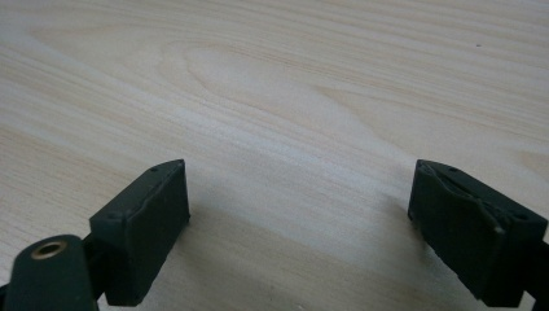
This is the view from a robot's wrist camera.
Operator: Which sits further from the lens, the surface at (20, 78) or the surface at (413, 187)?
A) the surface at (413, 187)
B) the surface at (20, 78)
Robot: B
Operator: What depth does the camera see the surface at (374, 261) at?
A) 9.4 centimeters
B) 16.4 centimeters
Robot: A
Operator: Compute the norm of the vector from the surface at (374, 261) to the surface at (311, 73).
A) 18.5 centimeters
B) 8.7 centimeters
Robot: B
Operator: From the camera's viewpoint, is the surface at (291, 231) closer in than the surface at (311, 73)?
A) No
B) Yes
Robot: B
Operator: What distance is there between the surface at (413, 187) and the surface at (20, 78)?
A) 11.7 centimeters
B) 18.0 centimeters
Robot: B
